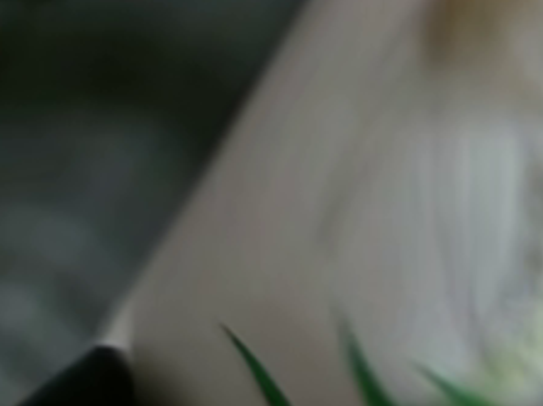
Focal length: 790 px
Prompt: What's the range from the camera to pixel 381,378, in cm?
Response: 6.9 centimeters

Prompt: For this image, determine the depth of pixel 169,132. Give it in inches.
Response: 4.5 inches

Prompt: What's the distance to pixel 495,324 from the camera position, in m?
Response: 0.064 meters

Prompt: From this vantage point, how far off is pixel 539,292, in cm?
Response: 6.2 centimeters

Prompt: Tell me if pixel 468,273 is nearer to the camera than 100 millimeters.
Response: yes

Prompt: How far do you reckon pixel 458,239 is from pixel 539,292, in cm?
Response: 0.8 centimeters

